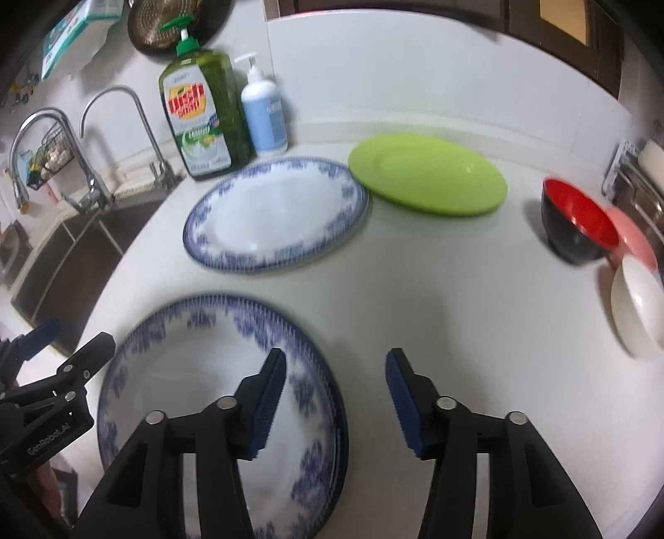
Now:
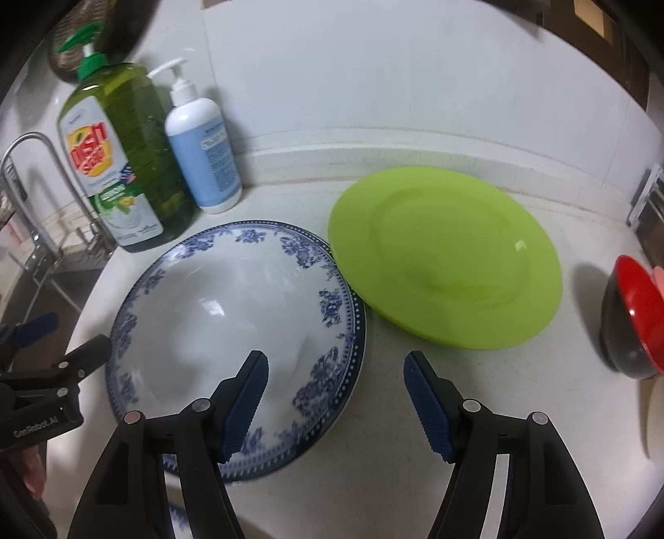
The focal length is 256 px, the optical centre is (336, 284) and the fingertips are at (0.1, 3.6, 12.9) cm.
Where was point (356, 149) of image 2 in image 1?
[367, 122]
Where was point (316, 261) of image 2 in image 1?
[340, 175]
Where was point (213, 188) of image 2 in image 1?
[270, 138]
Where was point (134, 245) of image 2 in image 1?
[204, 175]
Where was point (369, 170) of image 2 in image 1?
[375, 135]
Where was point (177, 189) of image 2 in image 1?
[244, 138]
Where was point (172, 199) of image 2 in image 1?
[239, 144]
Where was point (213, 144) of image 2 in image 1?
[273, 111]
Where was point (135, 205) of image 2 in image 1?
[215, 142]
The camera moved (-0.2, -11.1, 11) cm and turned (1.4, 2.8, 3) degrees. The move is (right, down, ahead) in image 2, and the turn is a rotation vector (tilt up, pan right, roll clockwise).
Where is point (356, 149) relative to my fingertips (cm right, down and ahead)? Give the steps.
In image 1: (367, 122)
Lens distortion: too large to triangulate
Depth by eye: about 25.5 cm
Right of the camera: about 2.2 cm
Down from the camera: about -15.1 cm
Offset = (right, down, depth) - fingertips = (2.2, -15.1, 25.5) - (0.1, 3.6, 12.9) = (2.1, -18.7, 12.6) cm
If I closed now, would that point be between the fingertips? no
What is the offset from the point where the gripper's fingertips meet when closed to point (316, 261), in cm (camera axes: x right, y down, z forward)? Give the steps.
In image 1: (340, 175)
Lens distortion: too large to triangulate
Depth by eye: about 19.4 cm
Right of the camera = (x - centre x) * depth / focal length = (316 - 336) * 19.4 / 256 = -1.5 cm
Down from the camera = (y - centre y) * depth / focal length = (261 - 284) * 19.4 / 256 = -1.7 cm
Offset = (right, down, depth) - fingertips = (-1.5, -1.7, 19.4) - (0.1, 3.6, 12.9) = (-1.6, -5.3, 6.5) cm
If I closed now, would that point be between the fingertips? no
